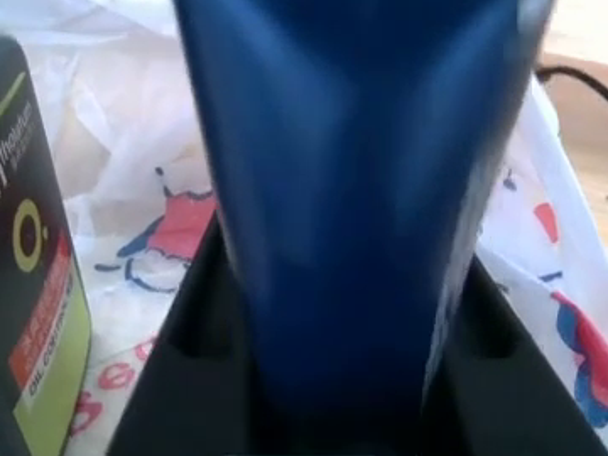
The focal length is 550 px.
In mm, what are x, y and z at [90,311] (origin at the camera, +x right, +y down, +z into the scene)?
(-70, 27, 177)

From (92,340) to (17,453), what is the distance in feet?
0.191

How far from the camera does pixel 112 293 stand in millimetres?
185

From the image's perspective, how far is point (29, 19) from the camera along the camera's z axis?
17.9 cm

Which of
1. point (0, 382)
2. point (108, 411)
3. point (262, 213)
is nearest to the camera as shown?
point (262, 213)

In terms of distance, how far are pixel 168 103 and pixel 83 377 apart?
0.371 feet

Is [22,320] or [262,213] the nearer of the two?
[262,213]

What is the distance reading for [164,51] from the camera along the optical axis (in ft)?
0.674

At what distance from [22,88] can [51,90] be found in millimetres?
94

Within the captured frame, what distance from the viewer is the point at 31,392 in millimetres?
116

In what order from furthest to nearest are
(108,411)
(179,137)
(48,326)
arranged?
(179,137)
(108,411)
(48,326)

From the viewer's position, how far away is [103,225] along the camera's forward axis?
206 mm

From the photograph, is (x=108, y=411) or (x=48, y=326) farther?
(x=108, y=411)

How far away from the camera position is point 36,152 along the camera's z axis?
4.62 inches

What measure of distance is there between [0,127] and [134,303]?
0.309 ft

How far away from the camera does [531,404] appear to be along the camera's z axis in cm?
7.3

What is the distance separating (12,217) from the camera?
10.5 centimetres

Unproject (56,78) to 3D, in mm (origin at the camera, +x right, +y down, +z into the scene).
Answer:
(-91, -55, 196)

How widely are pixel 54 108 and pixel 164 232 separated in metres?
0.061

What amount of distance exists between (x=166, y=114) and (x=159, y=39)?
0.030 metres

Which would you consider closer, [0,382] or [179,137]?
[0,382]

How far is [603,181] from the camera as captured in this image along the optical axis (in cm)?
26.7

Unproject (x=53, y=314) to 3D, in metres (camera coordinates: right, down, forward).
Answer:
(-0.059, 0.020, 0.127)
